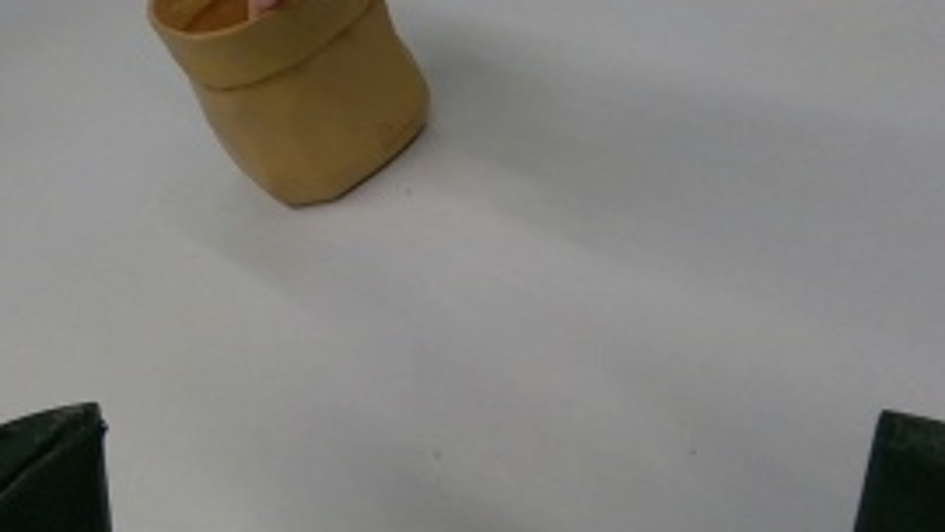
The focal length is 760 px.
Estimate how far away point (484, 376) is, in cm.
23.4
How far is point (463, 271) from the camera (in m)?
0.26
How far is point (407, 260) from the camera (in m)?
0.27
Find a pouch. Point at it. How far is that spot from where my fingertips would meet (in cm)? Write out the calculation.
Where the fingertips would meet: at (461, 415), depth ~ 11.2 cm
Pouch: at (295, 75), depth ~ 25.1 cm
Ahead = object depth - fingertip depth = 25.1 - 11.2 = 13.9 cm
Right of the fingertips ~ -4.4 cm
Down from the fingertips ~ -10.4 cm
Total distance = sqrt(ahead**2 + right**2 + down**2) = sqrt(13.9**2 + (-4.4)**2 + (-10.4)**2) = 17.9 cm
